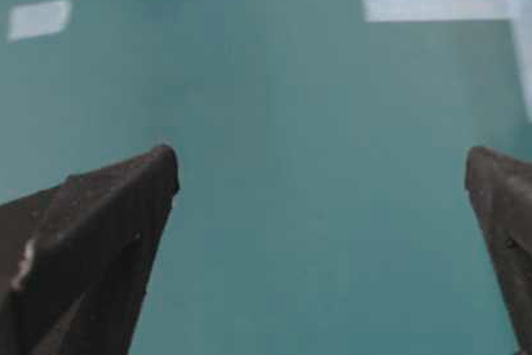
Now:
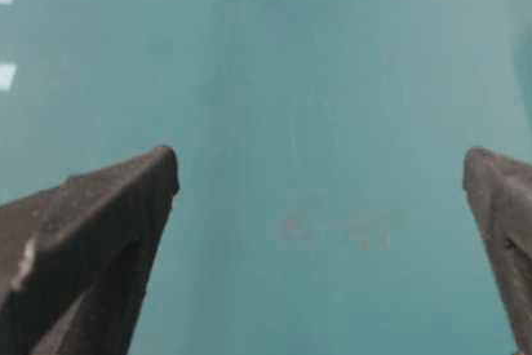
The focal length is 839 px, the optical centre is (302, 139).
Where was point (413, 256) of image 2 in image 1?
out of view
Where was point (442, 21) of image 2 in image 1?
[381, 146]
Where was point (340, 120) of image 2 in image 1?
[253, 331]
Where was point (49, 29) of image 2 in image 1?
out of view
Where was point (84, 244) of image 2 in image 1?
on the gripper
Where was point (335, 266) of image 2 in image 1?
out of view
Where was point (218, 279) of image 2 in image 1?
out of view
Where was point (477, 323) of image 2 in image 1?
out of view
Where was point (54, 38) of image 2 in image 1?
out of view
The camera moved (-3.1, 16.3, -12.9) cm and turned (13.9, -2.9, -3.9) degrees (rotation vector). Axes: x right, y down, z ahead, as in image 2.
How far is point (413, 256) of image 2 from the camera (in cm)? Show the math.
Same point in image 1: out of view, so can't triangulate
Depth: about 38.3 cm
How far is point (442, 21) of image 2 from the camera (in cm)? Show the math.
Same point in image 1: (381, 146)
Lens distortion: small
Without the rotation = (381, 146) rotated by (-13.9, 2.9, 3.9) degrees = (420, 362)
Parallax in y = 362 - 21 = 341 px
Pixels from centre = 362 - 139 = 223 px
Depth = (focal length * move down - pixels from centre * move ahead) / parallax = (839 * 16.3 - 223 * (-12.9)) / 341 = (13675.7 - (-2876.7)) / 341 = 16552.4 / 341 = 48.5 cm
